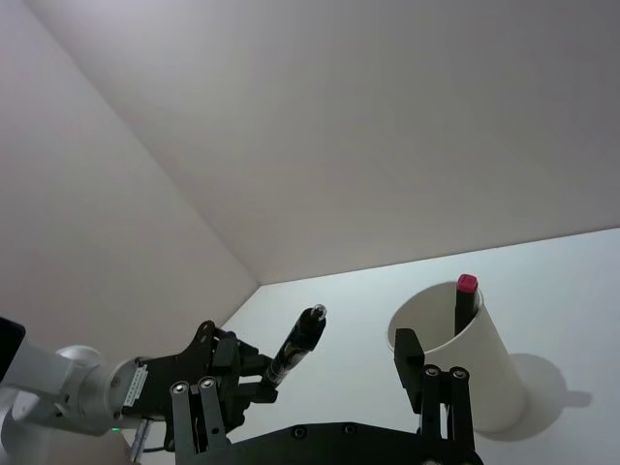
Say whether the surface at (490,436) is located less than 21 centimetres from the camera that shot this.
nope
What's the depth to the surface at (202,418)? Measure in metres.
about 0.140 metres
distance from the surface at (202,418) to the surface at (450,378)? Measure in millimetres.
about 95 millimetres
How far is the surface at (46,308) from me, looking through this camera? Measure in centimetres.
about 74.0 centimetres
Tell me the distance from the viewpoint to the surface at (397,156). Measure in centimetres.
about 54.0 centimetres
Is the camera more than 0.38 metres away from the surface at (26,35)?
yep
